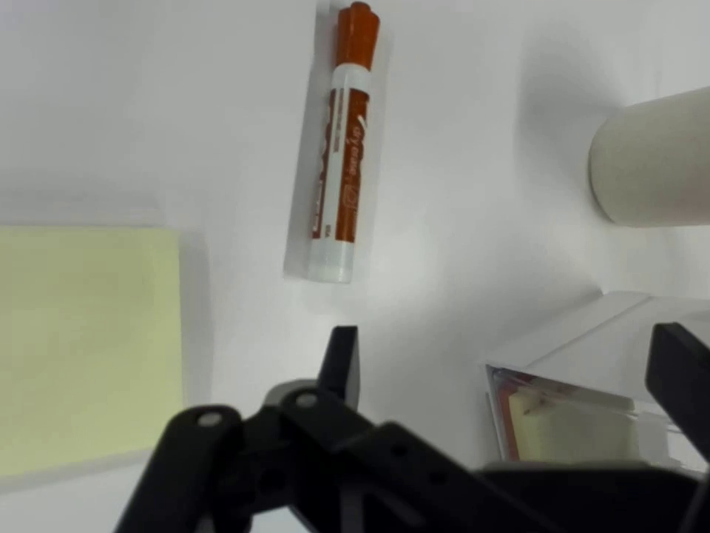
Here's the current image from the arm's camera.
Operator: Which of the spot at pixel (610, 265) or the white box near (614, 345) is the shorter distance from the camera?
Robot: That's the white box near (614, 345).
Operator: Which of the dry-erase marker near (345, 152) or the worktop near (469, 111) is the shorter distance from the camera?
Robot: That's the dry-erase marker.
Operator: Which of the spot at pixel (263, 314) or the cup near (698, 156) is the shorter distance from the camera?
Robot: That's the spot at pixel (263, 314).
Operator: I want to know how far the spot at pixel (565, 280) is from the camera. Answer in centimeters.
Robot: Approximately 32.2 centimeters.
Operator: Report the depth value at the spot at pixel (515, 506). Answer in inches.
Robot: Its depth is about 2.9 inches.
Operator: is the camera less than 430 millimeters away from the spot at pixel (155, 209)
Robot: yep
